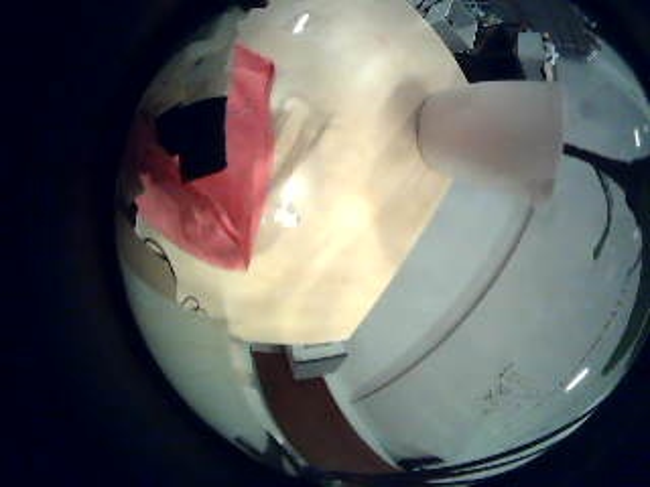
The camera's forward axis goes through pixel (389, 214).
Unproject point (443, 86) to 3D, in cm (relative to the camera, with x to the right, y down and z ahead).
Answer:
(10.2, -24.3, 22.4)

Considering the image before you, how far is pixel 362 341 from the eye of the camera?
2.853 feet

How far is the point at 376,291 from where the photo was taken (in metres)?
0.36

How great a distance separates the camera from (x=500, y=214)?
59.7cm

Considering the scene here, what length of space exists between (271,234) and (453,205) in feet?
2.55

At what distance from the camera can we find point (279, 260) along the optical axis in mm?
194

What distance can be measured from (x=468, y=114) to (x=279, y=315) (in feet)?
1.51

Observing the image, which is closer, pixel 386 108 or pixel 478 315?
pixel 386 108

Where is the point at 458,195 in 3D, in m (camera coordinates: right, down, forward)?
(0.361, -0.099, 0.768)

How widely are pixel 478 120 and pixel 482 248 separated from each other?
2.043ft

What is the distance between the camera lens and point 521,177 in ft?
0.43

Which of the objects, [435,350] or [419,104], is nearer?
[419,104]

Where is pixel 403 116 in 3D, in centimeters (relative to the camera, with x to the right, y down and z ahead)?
(2.0, -15.3, 21.3)

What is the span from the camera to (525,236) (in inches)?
19.60

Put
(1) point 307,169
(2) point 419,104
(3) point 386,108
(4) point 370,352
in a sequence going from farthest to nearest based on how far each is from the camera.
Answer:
1. (4) point 370,352
2. (2) point 419,104
3. (3) point 386,108
4. (1) point 307,169

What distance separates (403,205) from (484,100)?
214 millimetres

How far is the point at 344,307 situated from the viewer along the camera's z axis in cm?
31.6

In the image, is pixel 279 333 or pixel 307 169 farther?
pixel 279 333

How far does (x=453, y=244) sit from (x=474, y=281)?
0.20m

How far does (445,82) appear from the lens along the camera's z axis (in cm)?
22.2

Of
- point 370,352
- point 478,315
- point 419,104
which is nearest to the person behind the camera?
point 419,104

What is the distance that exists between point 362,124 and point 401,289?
0.85 meters

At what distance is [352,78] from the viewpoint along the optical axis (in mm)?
150
